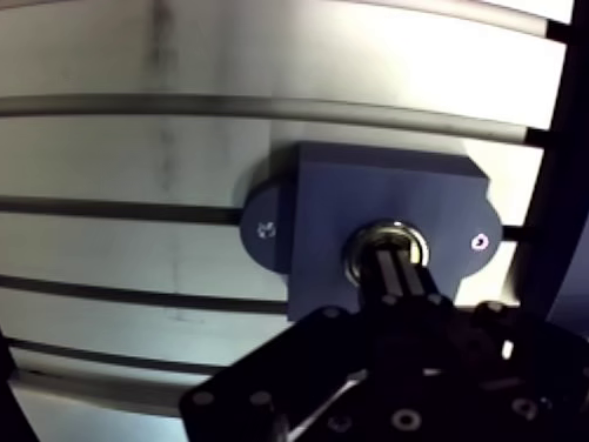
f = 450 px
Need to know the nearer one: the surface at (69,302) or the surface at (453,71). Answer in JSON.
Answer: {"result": "surface at (453,71)"}
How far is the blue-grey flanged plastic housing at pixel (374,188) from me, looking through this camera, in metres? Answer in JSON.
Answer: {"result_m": 0.165}
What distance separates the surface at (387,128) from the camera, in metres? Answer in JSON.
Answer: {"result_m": 0.179}
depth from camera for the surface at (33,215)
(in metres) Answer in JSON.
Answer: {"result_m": 0.198}
